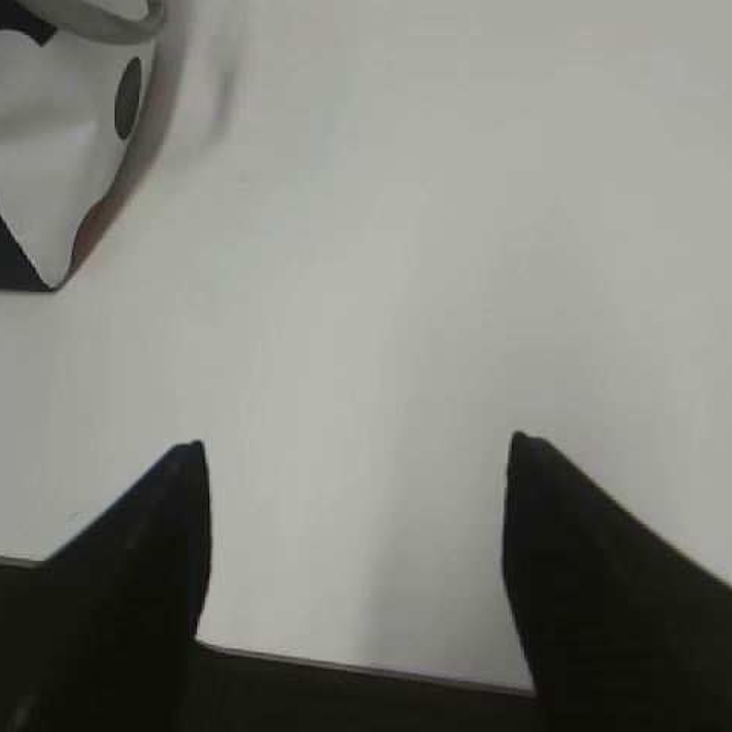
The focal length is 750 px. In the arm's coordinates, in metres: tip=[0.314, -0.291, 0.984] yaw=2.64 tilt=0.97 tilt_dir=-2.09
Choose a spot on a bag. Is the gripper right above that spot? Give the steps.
Bag: at (3, 113)
Where the gripper would land: (333, 673)
Offset right in the image: about -0.159 m
Offset up in the image: about 0.238 m
Image right, in the arm's axes = (cos(yaw), sin(yaw)) = (cos(2.64), sin(2.64)) = (-0.877, 0.481)
Image up, in the arm's axes = (-sin(yaw), cos(yaw)) = (-0.481, -0.877)
Move = offset right * image right + offset up * image up = -0.159 * (-0.877, 0.481) + 0.238 * (-0.481, -0.877) = (0.025, -0.285) m
Goal = tip + move = (0.314, -0.291) + (0.025, -0.285) = (0.339, -0.576) m
Distance to move = sqrt(0.025^2 + (-0.285)^2) = 0.286 m
Lined up (within 0.02 m)? 0.286 >= 0.02, so no
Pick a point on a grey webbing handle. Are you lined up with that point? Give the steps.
Grey webbing handle: at (100, 28)
Where the gripper would land: (333, 673)
Offset right in the image: about -0.119 m
Offset up in the image: about 0.285 m
Image right, in the arm's axes = (cos(yaw), sin(yaw)) = (cos(2.64), sin(2.64)) = (-0.877, 0.481)
Image up, in the arm's axes = (-sin(yaw), cos(yaw)) = (-0.481, -0.877)
Move = offset right * image right + offset up * image up = -0.119 * (-0.877, 0.481) + 0.285 * (-0.481, -0.877) = (-0.033, -0.307) m
Goal = tip + move = (0.314, -0.291) + (-0.033, -0.307) = (0.281, -0.598) m
Distance to move = sqrt((-0.033)^2 + (-0.307)^2) = 0.309 m
Lined up (within 0.02 m)? 0.309 >= 0.02, so no
